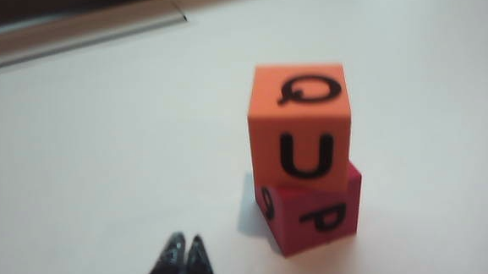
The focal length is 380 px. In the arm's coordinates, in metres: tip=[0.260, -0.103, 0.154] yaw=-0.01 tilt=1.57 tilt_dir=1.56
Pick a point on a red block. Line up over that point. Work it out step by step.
Red block: at (312, 214)
Where the gripper would land: below the image
Offset right in the image ≈ 0.048 m
Offset up in the image ≈ 0.102 m
Image right, in the arm's axes = (cos(yaw), sin(yaw)) = (cos(-0.01), sin(-0.01)) = (1.000, -0.010)
Image up, in the arm's axes = (-sin(yaw), cos(yaw)) = (0.010, 1.000)
Move = offset right · image right + offset up · image up = 0.048 · (1.000, -0.010) + 0.102 · (0.010, 1.000) = (0.049, 0.102) m
New position = tip + move = (0.260, -0.103) + (0.049, 0.102) = (0.309, -0.001) m
Length of the move = √(0.049² + 0.102²) = 0.113 m
Lined up before the move (within 0.02 m)? 0.113 ≥ 0.02, so no
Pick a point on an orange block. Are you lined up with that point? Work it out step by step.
Orange block: at (299, 125)
Where the gripper would land: below the image
Offset right in the image ≈ 0.043 m
Offset up in the image ≈ 0.101 m
Image right, in the arm's axes = (cos(yaw), sin(yaw)) = (cos(-0.01), sin(-0.01)) = (1.000, -0.010)
Image up, in the arm's axes = (-sin(yaw), cos(yaw)) = (0.010, 1.000)
Move = offset right · image right + offset up · image up = 0.043 · (1.000, -0.010) + 0.101 · (0.010, 1.000) = (0.044, 0.101) m
New position = tip + move = (0.260, -0.103) + (0.044, 0.101) = (0.304, -0.002) m
Length of the move = √(0.044² + 0.101²) = 0.110 m
Lined up (within 0.02 m)? 0.110 ≥ 0.02, so no
